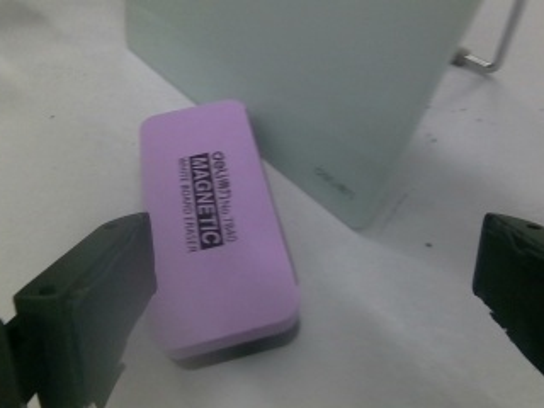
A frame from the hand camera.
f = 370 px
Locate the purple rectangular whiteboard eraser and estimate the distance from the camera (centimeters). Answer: (x=213, y=226), 13.6 centimetres
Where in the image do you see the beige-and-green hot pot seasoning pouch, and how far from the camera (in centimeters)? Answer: I don't see any beige-and-green hot pot seasoning pouch in this image.
